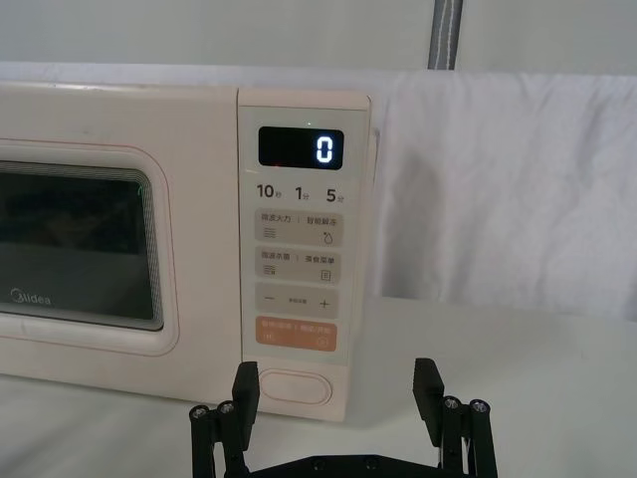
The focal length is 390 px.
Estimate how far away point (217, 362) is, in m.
0.294
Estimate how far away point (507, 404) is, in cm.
34.3
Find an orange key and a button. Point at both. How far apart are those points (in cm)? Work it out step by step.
Orange key: pixel (298, 333), depth ≈ 27.5 cm
Button: pixel (293, 387), depth ≈ 29.1 cm
Offset in the image plane ≈ 4.5 cm
Depth offset = 29.1 - 27.5 = 1.6 cm
Total distance = sqrt(offset in the image plane^2 + depth offset^2) = sqrt(4.5^2 + 1.6^2) = 4.8 cm
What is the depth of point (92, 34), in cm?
74.6
